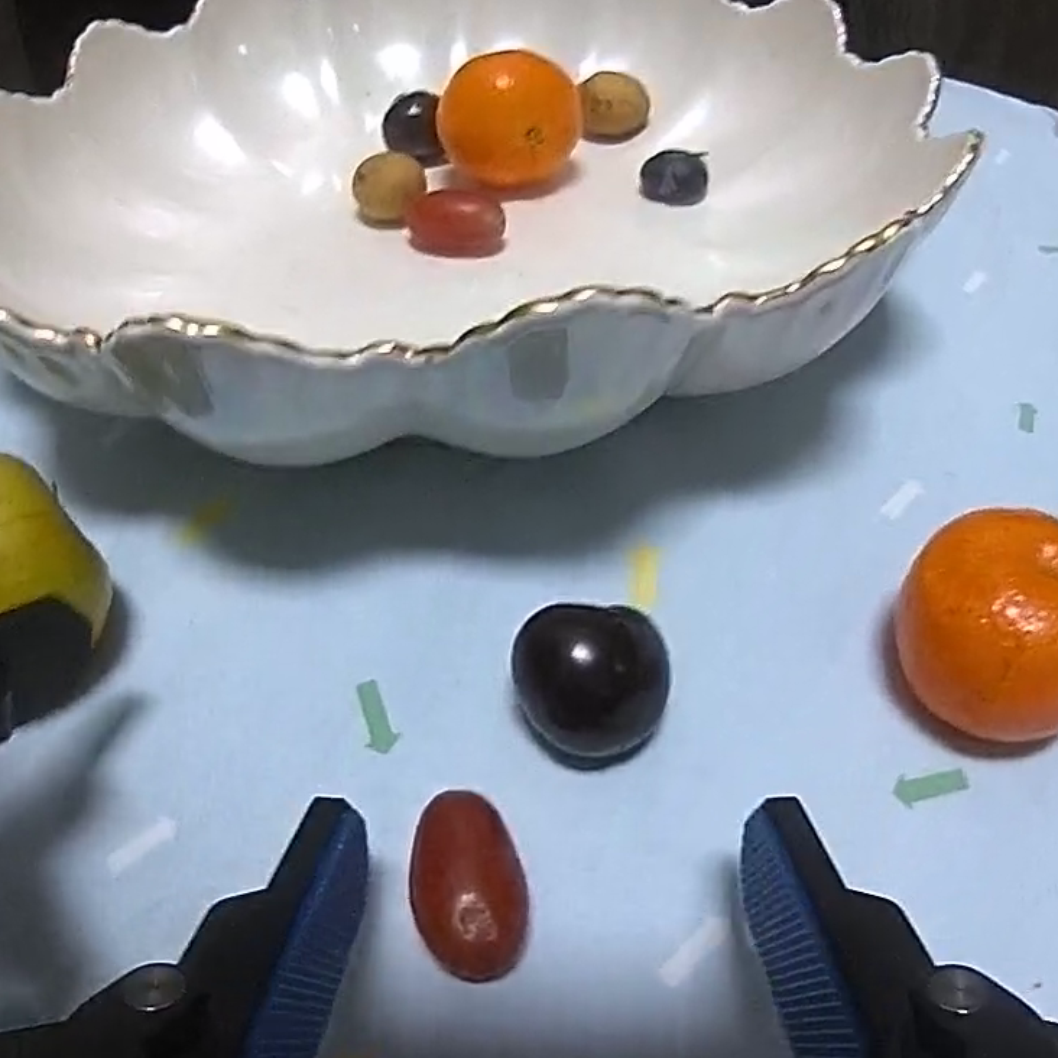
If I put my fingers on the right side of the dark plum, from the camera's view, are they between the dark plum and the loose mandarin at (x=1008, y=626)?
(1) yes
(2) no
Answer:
1
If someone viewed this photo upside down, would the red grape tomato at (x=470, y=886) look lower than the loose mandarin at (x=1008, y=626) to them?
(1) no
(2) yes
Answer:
1
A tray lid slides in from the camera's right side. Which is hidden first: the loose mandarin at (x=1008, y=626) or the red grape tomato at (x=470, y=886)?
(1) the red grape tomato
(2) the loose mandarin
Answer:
2
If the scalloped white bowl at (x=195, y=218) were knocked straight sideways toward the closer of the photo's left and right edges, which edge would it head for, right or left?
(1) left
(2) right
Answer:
1
